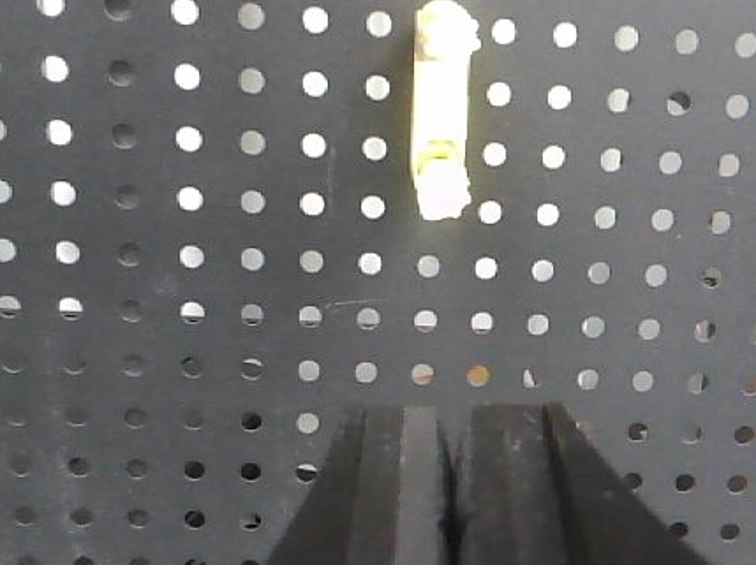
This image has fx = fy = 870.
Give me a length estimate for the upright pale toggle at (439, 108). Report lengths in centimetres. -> Approximately 5.6 cm.
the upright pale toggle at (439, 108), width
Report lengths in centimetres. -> Approximately 1.4 cm.
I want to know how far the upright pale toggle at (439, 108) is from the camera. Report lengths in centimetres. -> Approximately 21.7 cm.
